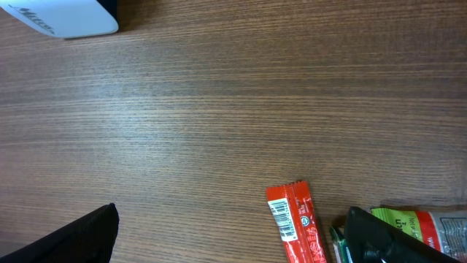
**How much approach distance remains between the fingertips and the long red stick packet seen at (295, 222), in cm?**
6.8 cm

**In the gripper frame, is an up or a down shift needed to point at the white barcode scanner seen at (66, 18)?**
up

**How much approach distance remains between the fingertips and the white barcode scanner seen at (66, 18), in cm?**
16.0 cm

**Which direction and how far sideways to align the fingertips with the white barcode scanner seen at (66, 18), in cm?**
14.9 cm left

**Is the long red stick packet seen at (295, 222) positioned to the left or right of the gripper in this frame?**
right

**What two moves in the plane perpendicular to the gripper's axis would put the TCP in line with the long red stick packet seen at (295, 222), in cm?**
5.1 cm right, 7.2 cm down

